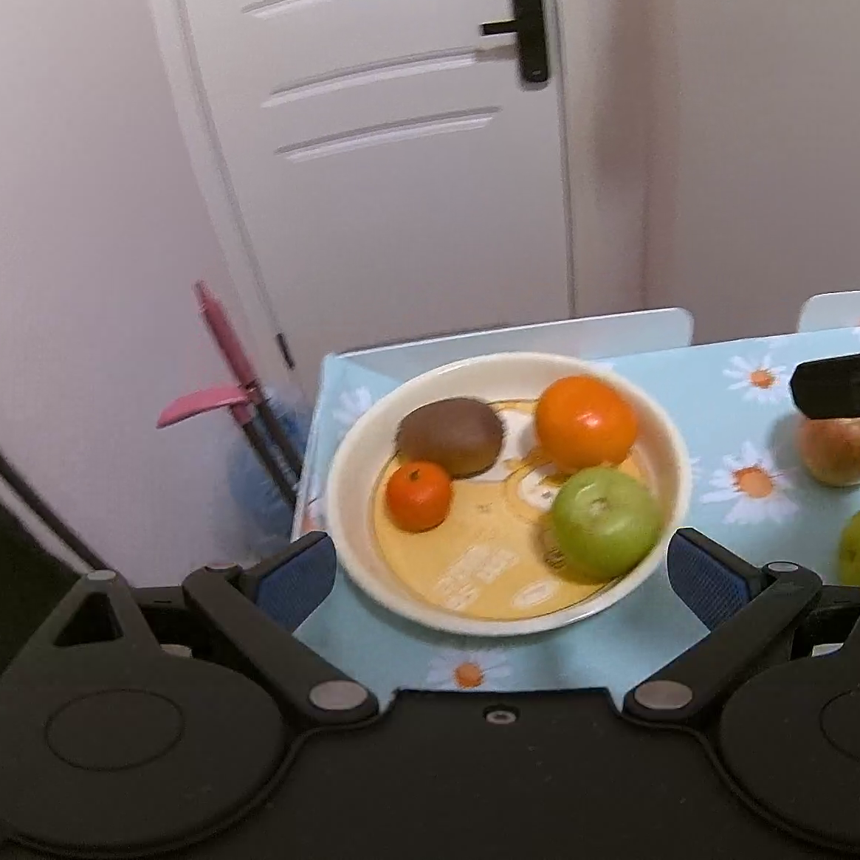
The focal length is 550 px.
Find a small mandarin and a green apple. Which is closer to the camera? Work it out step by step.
Small mandarin: pixel (420, 494), depth ≈ 29.3 cm
Green apple: pixel (606, 525), depth ≈ 24.6 cm
Compare the depths: 24.6 < 29.3
Closer: green apple
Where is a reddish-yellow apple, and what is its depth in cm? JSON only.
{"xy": [850, 451], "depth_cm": 26.7}
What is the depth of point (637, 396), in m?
0.330
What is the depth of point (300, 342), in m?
1.364
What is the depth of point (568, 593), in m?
0.265
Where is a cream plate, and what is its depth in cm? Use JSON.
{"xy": [360, 461], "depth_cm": 32.4}
